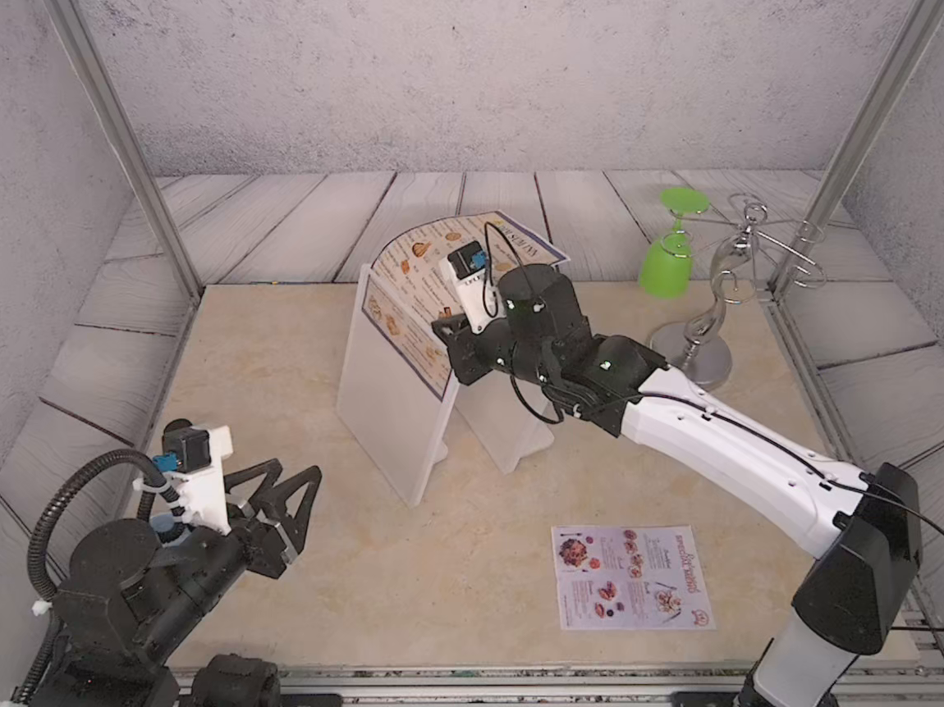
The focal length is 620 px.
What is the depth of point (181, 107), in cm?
98.5
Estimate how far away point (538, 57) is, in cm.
93.3
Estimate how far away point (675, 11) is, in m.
0.879
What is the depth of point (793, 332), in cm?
122.0
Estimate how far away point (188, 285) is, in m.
1.243
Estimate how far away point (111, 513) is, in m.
0.982
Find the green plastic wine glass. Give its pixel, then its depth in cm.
(666, 262), 102.4 cm
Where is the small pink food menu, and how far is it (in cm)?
(634, 577), 87.0 cm
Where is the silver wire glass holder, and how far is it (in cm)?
(766, 253), 91.0 cm
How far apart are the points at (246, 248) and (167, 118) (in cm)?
28.0
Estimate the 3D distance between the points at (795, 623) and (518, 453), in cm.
44.6
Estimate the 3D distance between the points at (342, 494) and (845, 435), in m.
0.859
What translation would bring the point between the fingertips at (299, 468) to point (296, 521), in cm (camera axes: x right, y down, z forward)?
0.9, 3.8, -4.7
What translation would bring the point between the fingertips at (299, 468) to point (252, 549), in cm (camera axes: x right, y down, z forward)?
-1.7, 4.8, -9.2
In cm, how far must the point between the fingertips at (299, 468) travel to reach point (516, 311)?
26.8
